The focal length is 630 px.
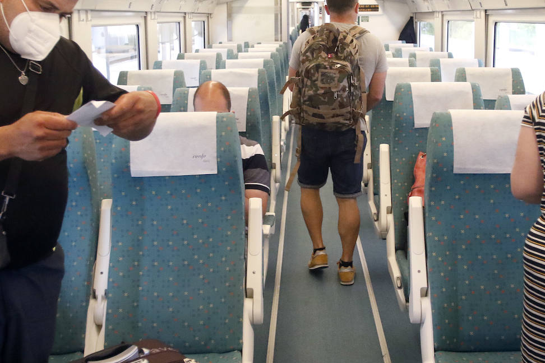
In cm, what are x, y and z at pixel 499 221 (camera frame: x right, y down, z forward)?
(87, 15, 249)

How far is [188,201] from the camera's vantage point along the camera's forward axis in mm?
2461

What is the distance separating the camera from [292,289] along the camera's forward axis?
4.20 metres

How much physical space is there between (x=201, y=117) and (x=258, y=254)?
591mm

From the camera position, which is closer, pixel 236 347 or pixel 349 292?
pixel 236 347

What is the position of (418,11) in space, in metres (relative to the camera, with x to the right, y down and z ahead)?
(3.15, -3.68, 13.73)

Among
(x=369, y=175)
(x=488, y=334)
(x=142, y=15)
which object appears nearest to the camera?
(x=488, y=334)

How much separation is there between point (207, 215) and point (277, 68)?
603 centimetres

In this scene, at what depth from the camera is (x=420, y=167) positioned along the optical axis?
344 centimetres

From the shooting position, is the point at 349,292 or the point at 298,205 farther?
the point at 298,205

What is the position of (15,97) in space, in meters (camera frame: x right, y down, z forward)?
(-0.65, -0.21, 1.54)

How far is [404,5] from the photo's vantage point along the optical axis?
1415cm

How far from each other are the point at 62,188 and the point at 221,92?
76.3 inches

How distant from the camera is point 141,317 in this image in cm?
245

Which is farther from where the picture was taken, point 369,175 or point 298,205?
point 298,205

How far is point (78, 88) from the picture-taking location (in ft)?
5.90

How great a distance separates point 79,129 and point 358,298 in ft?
7.47

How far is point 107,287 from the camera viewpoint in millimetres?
2443

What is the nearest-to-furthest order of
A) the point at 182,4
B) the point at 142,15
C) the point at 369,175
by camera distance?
the point at 369,175 < the point at 142,15 < the point at 182,4

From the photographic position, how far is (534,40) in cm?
722

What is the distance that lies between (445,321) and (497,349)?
23cm

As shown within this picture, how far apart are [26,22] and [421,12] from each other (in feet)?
42.9

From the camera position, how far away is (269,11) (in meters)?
14.3
